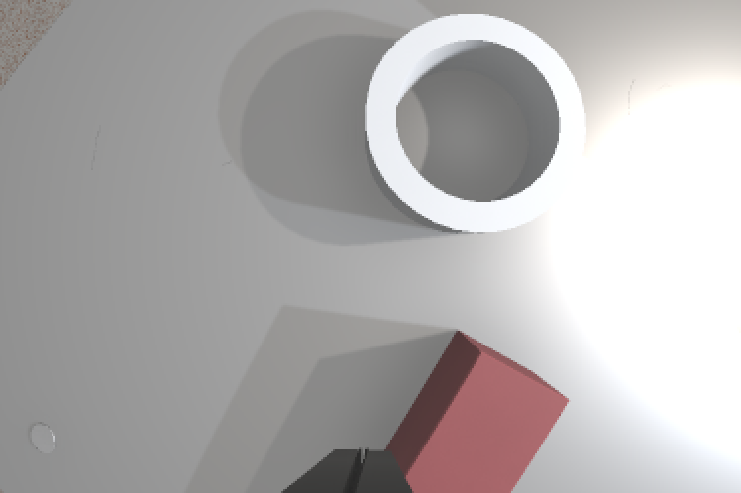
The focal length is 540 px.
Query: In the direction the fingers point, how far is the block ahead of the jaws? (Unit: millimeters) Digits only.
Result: 108
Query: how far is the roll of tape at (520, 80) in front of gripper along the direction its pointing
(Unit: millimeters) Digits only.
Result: 140
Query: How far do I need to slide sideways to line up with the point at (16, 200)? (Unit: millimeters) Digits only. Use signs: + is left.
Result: 221
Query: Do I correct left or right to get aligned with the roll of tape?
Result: right
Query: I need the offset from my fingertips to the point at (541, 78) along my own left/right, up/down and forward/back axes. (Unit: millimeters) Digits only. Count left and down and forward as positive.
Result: [-74, -135, 119]
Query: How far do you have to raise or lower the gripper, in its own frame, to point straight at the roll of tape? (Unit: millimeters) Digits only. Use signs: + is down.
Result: -140
